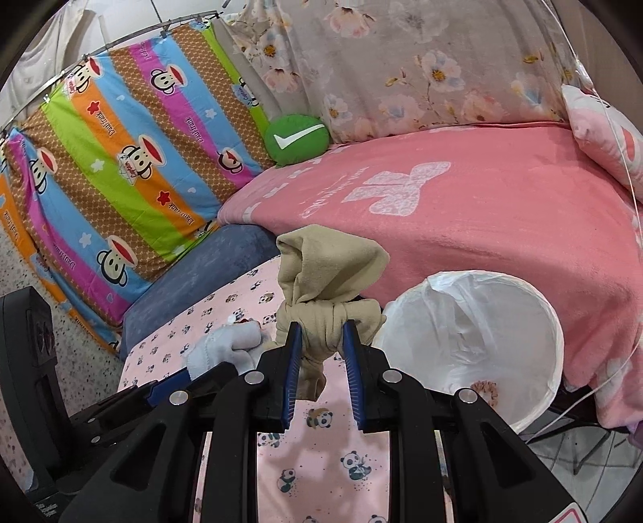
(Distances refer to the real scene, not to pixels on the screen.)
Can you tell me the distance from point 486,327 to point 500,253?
12.3 cm

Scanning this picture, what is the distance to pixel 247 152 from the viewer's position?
1.169 metres

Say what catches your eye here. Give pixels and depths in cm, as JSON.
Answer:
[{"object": "white round bin", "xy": [474, 338], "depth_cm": 36.6}, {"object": "grey sock", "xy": [225, 346], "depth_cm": 14.9}]

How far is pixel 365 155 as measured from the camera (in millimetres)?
853

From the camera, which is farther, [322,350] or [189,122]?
[189,122]

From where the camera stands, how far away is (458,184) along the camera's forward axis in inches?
17.68

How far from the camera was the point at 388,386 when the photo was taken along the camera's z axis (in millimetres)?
72

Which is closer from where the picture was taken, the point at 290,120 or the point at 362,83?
the point at 362,83

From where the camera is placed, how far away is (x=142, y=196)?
82.8cm

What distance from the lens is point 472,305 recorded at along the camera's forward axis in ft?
1.081

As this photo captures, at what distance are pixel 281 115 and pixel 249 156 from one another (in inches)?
12.41

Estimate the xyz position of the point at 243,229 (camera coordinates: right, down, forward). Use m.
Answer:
(-0.318, -0.168, 0.953)

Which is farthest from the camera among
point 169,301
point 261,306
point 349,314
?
point 169,301

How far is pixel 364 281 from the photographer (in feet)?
0.417

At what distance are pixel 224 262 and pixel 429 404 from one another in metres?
0.868

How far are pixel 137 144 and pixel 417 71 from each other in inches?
45.72

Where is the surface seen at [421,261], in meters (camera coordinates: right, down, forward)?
(0.179, -0.017, 0.430)

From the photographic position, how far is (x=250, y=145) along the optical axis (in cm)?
117.0
